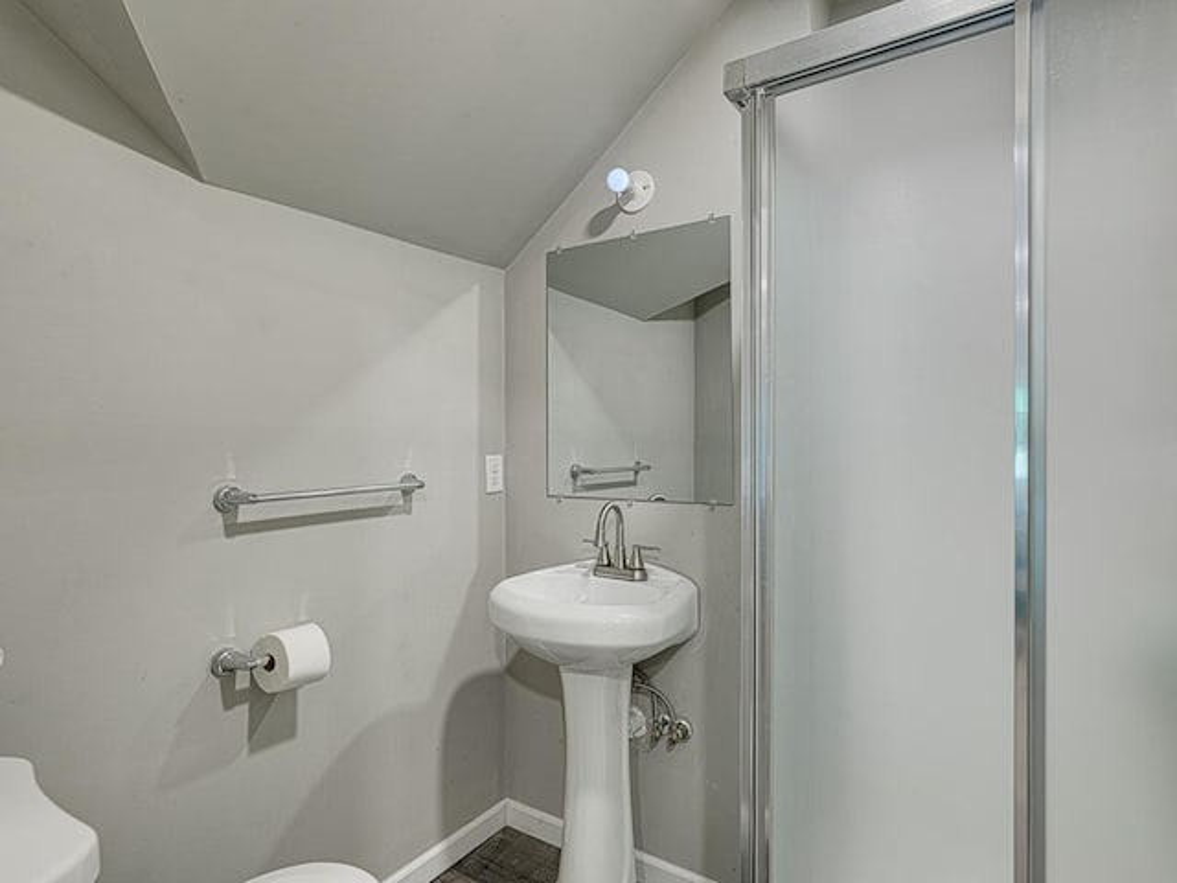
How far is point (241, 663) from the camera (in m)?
1.494
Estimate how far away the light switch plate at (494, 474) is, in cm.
224.6
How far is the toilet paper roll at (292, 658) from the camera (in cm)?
150.8
